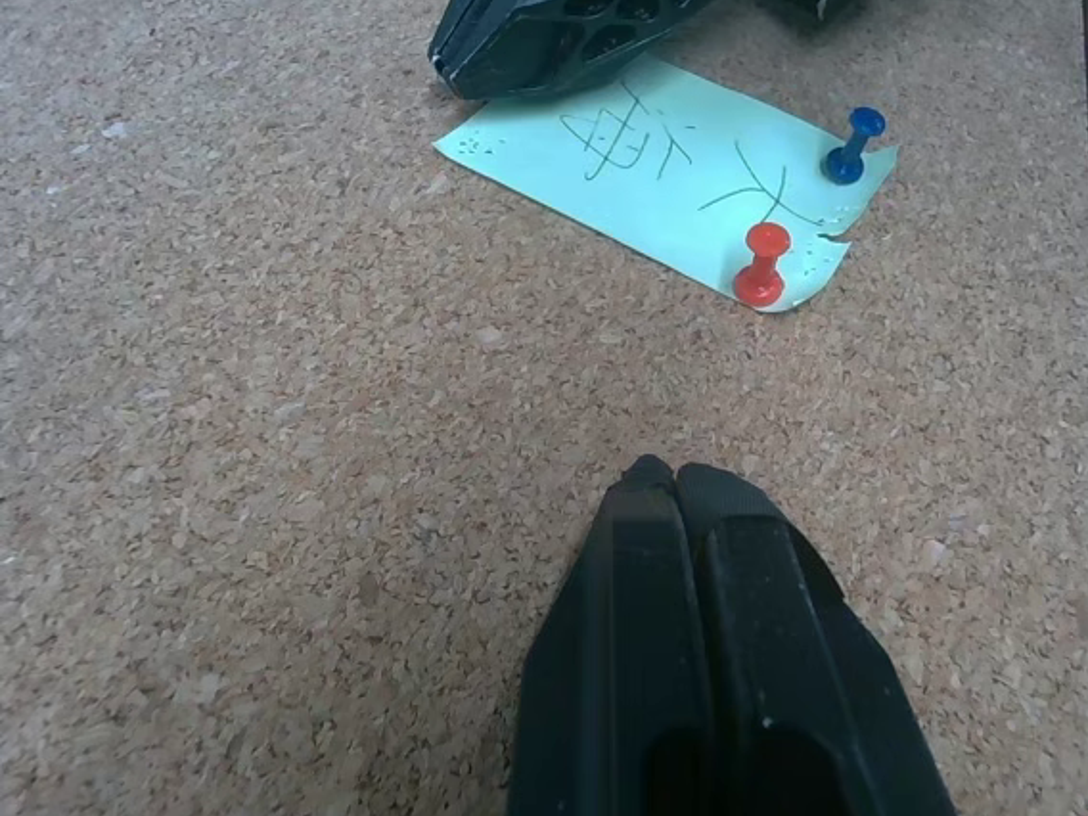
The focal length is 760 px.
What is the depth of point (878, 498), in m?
0.108
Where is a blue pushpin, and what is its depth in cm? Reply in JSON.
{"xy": [845, 167], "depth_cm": 14.1}
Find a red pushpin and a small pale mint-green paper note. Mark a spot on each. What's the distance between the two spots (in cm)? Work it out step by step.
Red pushpin: at (759, 282), depth ≈ 12.4 cm
Small pale mint-green paper note: at (661, 158), depth ≈ 14.3 cm
Gap in the image plane ≈ 3.1 cm
Depth gap = 14.3 − 12.4 = 1.9 cm
Straight-line distance = √(gap in the image plane² + depth gap²) = √(3.1² + 1.9²) = 3.6 cm
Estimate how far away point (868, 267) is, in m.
0.132
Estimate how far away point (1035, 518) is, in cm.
10.8
